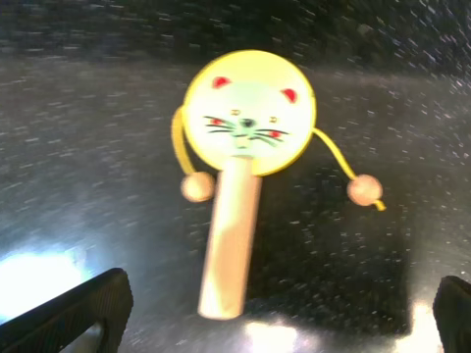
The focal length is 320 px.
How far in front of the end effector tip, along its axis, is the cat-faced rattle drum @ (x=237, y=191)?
Close to 29 mm.
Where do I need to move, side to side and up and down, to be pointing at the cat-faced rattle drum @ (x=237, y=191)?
17 mm to the left and 14 mm up to line up with the cat-faced rattle drum @ (x=237, y=191).
